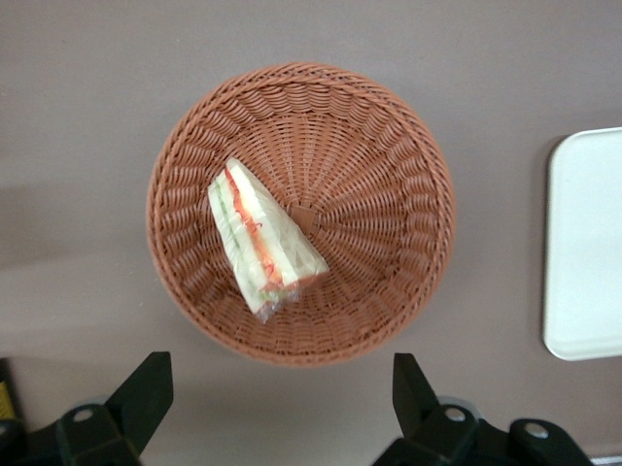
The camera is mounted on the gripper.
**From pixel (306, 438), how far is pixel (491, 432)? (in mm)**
426 millimeters

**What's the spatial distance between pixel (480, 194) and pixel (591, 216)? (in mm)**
128 millimeters

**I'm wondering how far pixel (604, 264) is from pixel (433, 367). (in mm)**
227 millimeters

